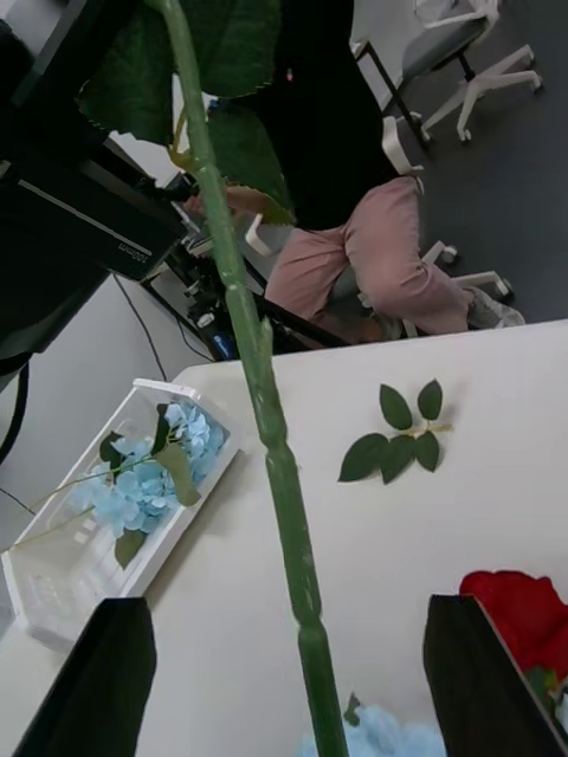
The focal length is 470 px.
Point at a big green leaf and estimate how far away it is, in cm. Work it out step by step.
Location: (366, 455)
Endpoints: (356, 480), (372, 433)
Size in pixels = √((372 − 356)² + (480 − 433)²) = 50 px
Real size ≈ 5.6 cm
Distance from the camera = focal length × real size / size in pixels = 470 × 5.6 / 50 = 52.6 cm
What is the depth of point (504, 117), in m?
2.470
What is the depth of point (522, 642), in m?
0.269
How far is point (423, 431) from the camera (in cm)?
50.4
